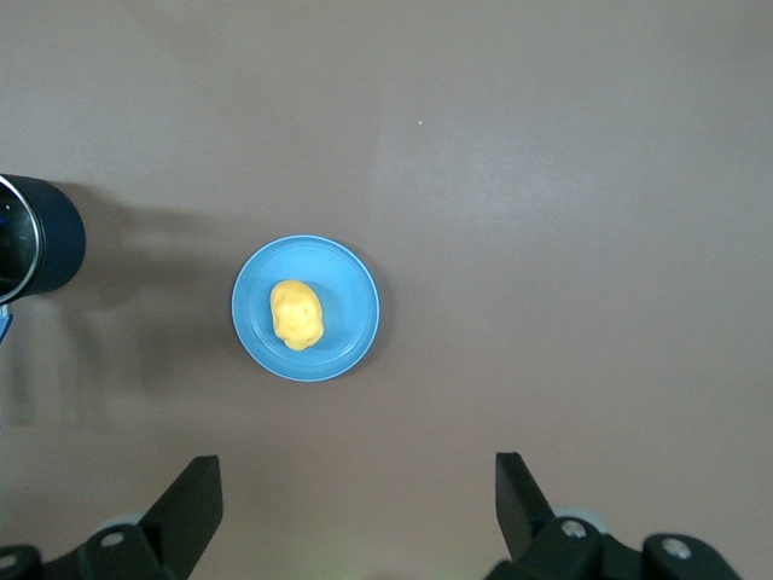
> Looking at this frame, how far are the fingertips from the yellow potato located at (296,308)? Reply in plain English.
Measured at the fingertips, my distance to the yellow potato located at (296,308) is 440 mm.
